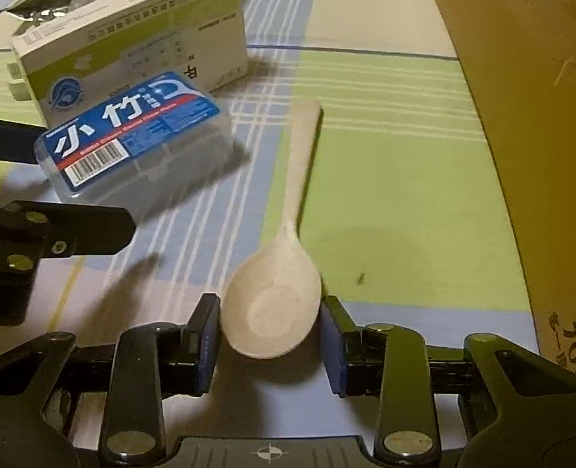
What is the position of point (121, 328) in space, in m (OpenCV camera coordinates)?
(-0.065, 0.038, 0.177)

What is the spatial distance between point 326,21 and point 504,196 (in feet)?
0.586

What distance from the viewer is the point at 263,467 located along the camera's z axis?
2.20 inches

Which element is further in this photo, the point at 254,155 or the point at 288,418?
the point at 254,155

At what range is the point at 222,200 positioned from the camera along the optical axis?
21.5 centimetres

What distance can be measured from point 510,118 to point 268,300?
0.136 meters

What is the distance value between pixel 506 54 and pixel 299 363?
0.526ft

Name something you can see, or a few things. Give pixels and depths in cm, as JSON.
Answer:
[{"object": "white plastic spoon", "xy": [274, 313], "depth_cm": 15.2}, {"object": "checked worktop", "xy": [397, 167], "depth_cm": 22.3}]

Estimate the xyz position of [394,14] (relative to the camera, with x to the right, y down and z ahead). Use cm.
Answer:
(7.8, -15.6, 30.9)

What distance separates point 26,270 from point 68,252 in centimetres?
4.2

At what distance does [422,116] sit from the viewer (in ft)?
0.804

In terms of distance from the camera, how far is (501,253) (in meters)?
0.192

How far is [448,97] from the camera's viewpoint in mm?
255

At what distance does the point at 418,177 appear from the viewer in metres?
0.219

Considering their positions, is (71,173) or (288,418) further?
(71,173)

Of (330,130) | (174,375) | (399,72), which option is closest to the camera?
(174,375)

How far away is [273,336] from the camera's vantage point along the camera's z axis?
150 millimetres

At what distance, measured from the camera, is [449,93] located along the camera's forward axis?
0.256 meters
